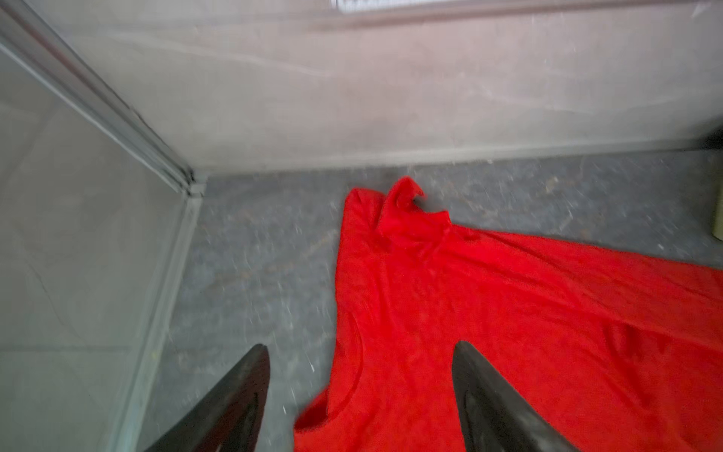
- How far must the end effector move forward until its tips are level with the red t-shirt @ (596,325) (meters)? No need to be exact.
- 0.18 m.
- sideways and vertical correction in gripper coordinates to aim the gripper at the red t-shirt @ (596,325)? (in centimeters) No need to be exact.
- Right: 32 cm / down: 19 cm.
